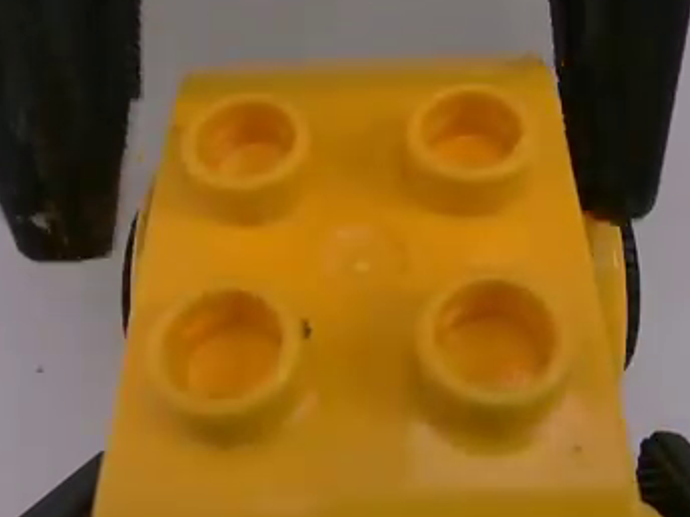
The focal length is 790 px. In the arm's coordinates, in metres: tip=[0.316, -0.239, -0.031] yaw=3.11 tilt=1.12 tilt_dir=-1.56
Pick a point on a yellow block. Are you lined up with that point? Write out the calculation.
Yellow block: at (366, 473)
Where the gripper would land if it went straight down: (390, 485)
Gap right in the picture ≈ 0.003 m
Gap up in the picture ≈ -0.015 m
Picture right, in the arm's axes = (cos(yaw), sin(yaw)) = (cos(3.11), sin(3.11)) = (-1.000, 0.032)
Picture up, in the arm's axes = (-sin(yaw), cos(yaw)) = (-0.032, -1.000)
Move = gap right · picture right + gap up · picture up = 0.003 · (-1.000, 0.032) + (-0.015) · (-0.032, -1.000) = (-0.003, 0.015) m
New position = tip + move = (0.316, -0.239) + (-0.003, 0.015) = (0.313, -0.224) m
Distance to move = √((-0.003)² + 0.015²) = 0.015 m
Lined up (within 0.02 m)? 0.015 < 0.02, so yes
